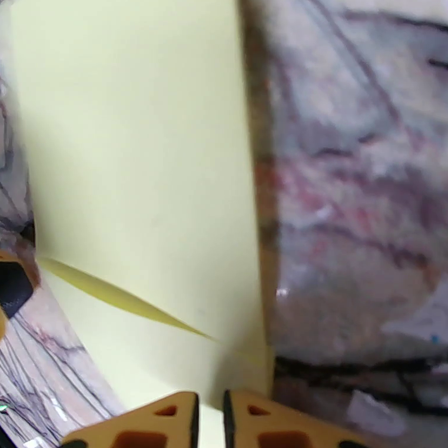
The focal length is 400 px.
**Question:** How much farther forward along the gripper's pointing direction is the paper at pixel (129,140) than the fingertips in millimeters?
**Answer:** Roughly 35 millimeters.

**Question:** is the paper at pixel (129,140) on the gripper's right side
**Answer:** nope

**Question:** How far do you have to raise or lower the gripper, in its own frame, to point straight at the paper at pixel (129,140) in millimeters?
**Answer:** Moving 48 millimeters up aligns it.

